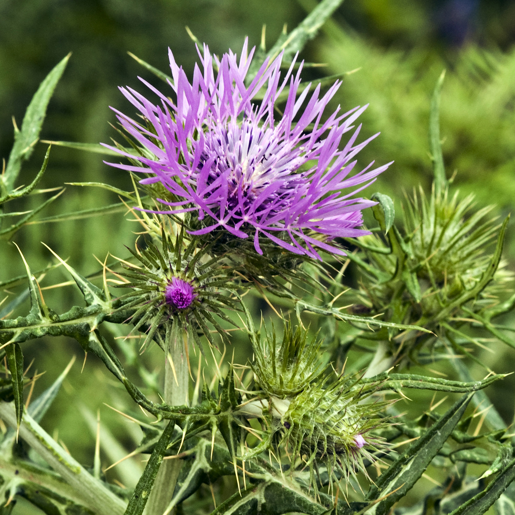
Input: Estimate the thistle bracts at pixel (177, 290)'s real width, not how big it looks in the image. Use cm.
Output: 2.4 cm
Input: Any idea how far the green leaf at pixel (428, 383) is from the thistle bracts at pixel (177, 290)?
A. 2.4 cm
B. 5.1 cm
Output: B. 5.1 cm
